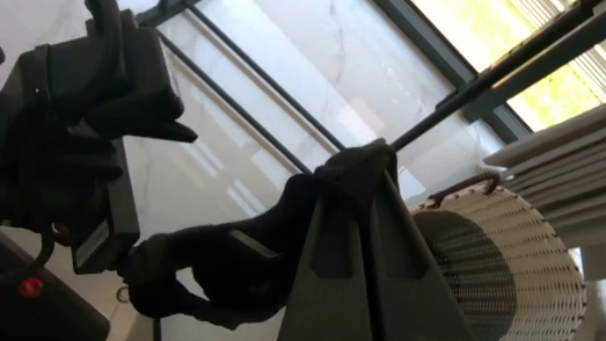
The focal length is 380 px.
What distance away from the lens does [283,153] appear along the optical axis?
1.009m

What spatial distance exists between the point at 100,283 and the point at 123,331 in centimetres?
8.3

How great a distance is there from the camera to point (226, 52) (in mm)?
1051

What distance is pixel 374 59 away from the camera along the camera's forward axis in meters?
1.212

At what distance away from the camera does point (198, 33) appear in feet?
3.419

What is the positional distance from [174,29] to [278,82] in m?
0.310

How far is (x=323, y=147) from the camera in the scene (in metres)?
1.059

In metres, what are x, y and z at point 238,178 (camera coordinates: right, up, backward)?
(-0.162, -0.019, -0.951)

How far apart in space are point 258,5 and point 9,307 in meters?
0.955

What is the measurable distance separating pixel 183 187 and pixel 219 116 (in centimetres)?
21.1

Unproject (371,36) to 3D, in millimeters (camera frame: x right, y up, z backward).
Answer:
(230, 447, -1238)

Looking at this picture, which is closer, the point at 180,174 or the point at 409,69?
the point at 180,174

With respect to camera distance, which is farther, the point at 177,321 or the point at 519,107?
the point at 519,107

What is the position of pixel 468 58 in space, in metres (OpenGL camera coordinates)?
(0.575, 0.388, -1.264)

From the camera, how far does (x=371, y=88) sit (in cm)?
117.2

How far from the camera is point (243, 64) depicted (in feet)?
3.471

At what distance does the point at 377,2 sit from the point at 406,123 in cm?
45.4

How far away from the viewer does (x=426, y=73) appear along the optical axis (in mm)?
1268

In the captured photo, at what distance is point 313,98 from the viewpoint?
43.04 inches

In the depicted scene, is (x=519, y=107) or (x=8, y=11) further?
(x=519, y=107)

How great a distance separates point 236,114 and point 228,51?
0.625ft
